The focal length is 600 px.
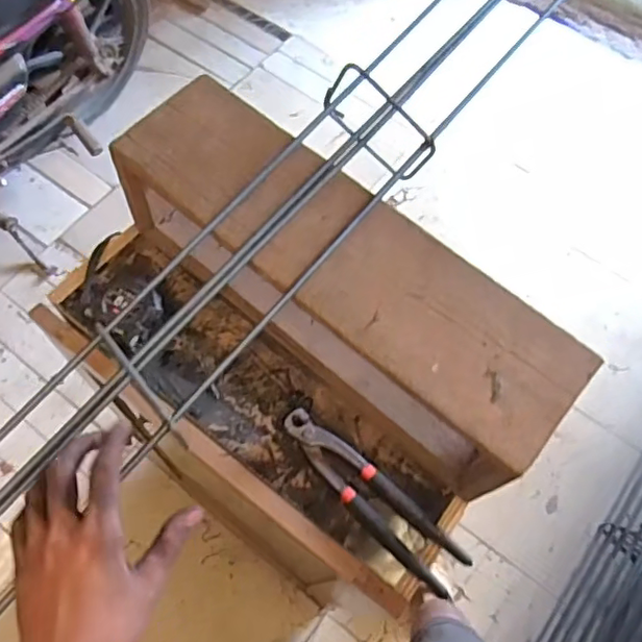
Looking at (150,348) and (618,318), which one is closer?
(150,348)

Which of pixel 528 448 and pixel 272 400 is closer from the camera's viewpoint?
pixel 528 448

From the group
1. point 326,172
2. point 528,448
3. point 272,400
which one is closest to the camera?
point 528,448

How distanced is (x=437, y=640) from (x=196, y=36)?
6.803 ft

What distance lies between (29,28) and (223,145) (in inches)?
43.24

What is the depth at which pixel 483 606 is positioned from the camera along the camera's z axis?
1.416 meters

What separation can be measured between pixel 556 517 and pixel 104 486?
140.7 cm

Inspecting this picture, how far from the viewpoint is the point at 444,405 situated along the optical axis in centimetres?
48.1

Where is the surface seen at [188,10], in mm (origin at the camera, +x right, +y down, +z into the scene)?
(-486, -1134, 2184)

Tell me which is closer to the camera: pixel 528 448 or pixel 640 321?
pixel 528 448

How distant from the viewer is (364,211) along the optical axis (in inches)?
21.81

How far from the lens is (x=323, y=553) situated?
0.578 m

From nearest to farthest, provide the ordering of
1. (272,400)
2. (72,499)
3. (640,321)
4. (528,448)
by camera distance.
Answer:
(72,499) → (528,448) → (272,400) → (640,321)

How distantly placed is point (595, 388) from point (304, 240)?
4.615 ft

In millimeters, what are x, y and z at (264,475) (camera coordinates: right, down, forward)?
(-58, 157, 605)

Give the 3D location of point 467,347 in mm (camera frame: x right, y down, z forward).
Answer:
(125, 23, 510)

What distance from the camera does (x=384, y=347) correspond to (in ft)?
1.661

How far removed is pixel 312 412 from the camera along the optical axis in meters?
0.633

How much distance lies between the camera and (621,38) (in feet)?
7.607

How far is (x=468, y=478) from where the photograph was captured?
1.957ft

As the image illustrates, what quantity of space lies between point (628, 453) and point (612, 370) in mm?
233

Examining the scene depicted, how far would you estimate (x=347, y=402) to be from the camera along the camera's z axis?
0.634 metres

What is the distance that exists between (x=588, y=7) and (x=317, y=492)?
254.8cm
